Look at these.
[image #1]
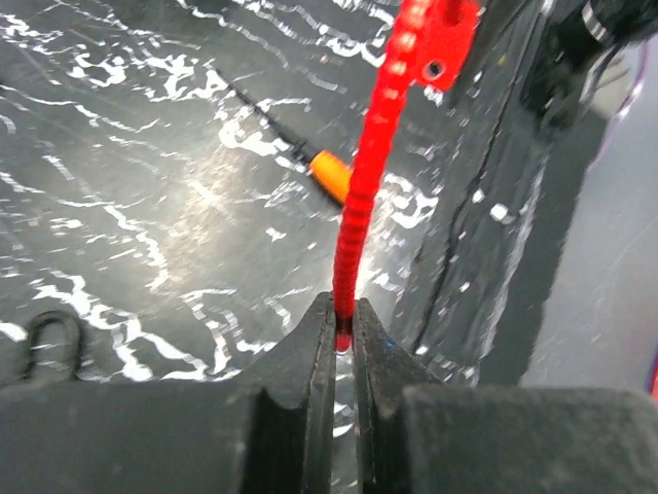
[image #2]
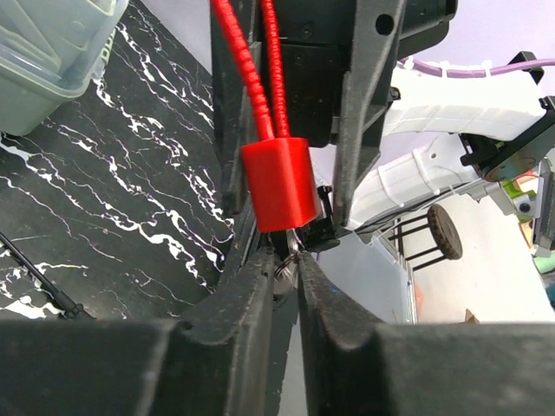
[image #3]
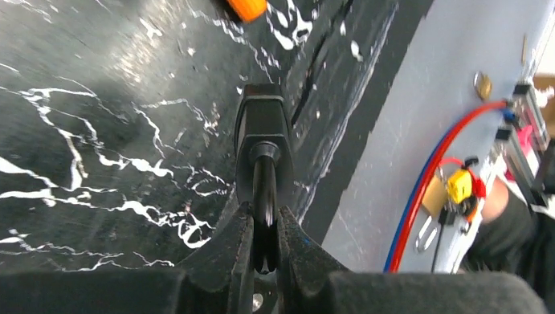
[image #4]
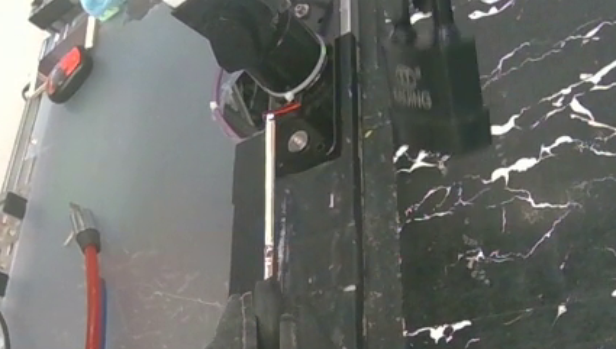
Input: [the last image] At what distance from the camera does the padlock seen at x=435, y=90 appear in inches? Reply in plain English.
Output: The padlock seen at x=435, y=90 sits about 10.4 inches away.
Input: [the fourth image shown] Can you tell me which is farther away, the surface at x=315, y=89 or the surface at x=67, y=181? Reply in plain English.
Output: the surface at x=67, y=181
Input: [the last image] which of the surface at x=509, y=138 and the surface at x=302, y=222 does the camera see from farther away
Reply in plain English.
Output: Farther: the surface at x=302, y=222
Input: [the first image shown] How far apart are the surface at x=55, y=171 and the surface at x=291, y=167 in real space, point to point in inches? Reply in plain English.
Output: About 7.7 inches.
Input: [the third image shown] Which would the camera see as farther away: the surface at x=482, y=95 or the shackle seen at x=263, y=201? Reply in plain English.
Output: It's the surface at x=482, y=95.
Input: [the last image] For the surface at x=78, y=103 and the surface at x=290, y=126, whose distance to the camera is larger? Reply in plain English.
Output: The surface at x=78, y=103 sits farther back.
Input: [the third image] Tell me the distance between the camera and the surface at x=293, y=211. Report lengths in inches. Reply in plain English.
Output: 15.2 inches, roughly.
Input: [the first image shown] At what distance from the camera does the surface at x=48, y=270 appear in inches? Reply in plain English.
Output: Looks like 14.2 inches.
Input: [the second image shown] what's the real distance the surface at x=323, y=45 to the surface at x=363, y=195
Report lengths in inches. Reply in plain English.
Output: ~15.1 inches
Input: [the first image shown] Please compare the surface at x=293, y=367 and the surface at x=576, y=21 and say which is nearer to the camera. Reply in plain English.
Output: The nearer one is the surface at x=293, y=367.
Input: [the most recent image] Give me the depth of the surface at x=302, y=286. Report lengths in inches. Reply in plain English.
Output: Maybe 18.4 inches.
